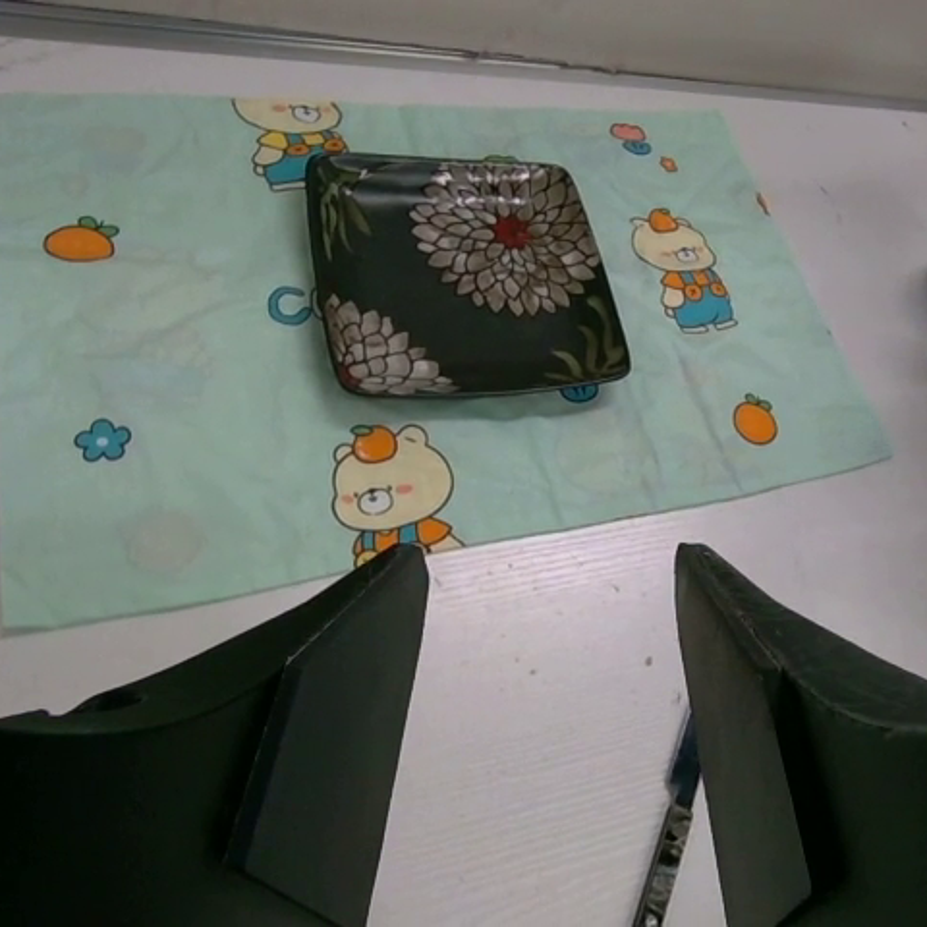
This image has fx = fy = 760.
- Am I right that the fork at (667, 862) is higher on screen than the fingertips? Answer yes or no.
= no
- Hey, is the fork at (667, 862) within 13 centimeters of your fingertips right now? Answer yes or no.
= no
